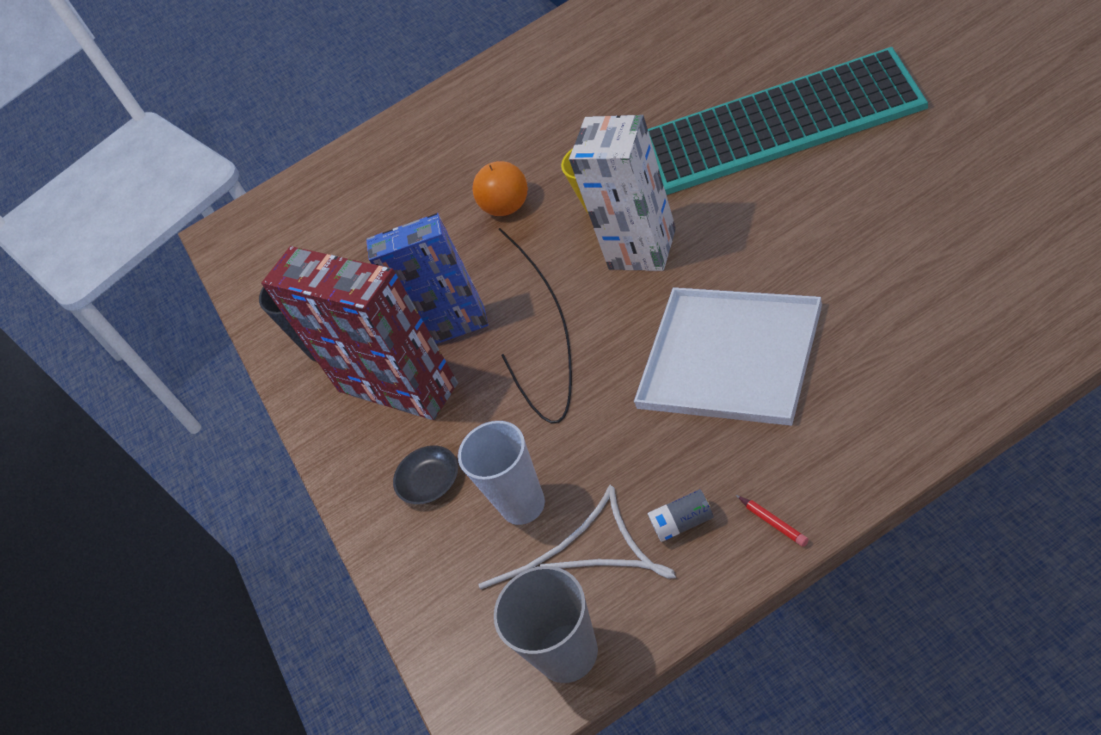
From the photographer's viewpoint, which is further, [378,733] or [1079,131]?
[378,733]

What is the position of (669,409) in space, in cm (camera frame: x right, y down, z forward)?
(13.5, 4.7, 128.6)

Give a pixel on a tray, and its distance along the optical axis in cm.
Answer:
(730,355), 131.2 cm

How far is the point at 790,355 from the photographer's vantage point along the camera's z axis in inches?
50.72

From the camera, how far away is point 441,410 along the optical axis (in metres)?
1.390

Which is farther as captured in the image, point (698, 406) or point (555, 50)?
point (555, 50)

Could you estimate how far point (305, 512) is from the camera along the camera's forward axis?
2.300 metres

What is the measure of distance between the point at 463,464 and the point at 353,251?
1.785ft

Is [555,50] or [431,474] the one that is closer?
[431,474]

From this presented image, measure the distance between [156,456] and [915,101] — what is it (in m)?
1.795

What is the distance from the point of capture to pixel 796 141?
4.867 feet

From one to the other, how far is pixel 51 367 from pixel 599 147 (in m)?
2.006

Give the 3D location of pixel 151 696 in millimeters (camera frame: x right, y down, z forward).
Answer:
(-493, 407, 1403)

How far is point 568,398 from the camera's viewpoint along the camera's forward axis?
1.341 meters

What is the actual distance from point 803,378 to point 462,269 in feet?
1.419

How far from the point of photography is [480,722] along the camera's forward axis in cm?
112.4

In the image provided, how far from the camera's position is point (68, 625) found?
4.245 ft

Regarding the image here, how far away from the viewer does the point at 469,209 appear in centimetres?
160.8
